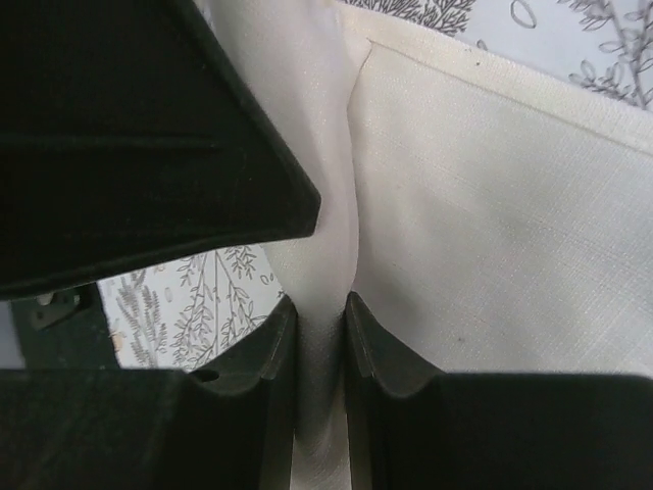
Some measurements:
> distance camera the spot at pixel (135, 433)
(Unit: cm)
3.1
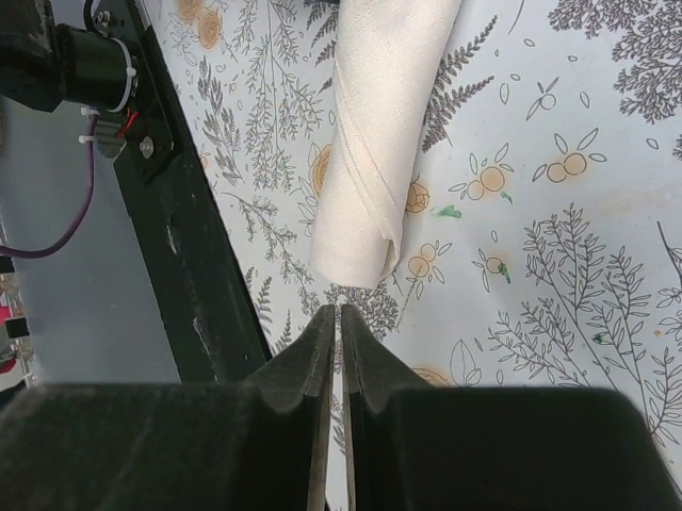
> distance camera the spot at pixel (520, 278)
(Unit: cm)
20.4
